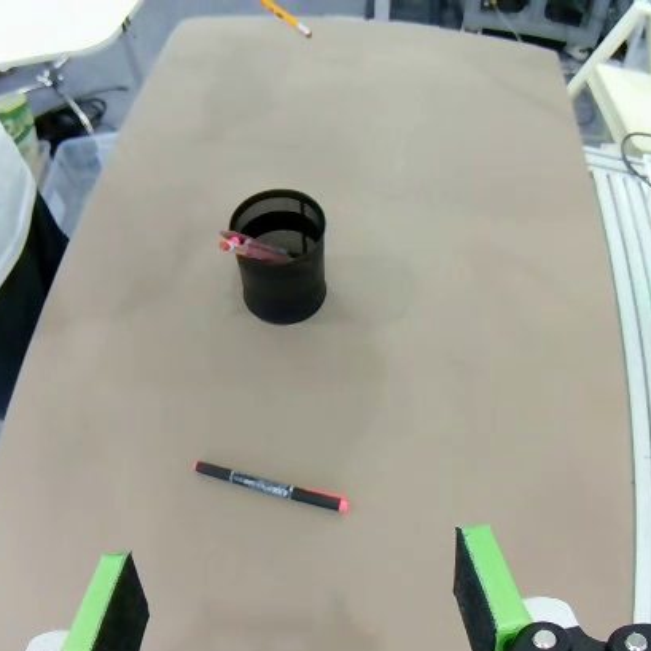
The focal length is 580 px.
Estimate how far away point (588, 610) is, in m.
0.427
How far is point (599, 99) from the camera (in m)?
1.025
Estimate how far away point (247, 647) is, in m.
0.437
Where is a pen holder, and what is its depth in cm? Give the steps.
Pixel: (284, 293)
Endpoints: (277, 190), (277, 323)
Span in the image = 323 - 190 = 133 px
True span ≈ 12.5 cm
Distance from the camera = focal length · true span / span in the image = 580 · 12.5 / 133 = 54.5 cm
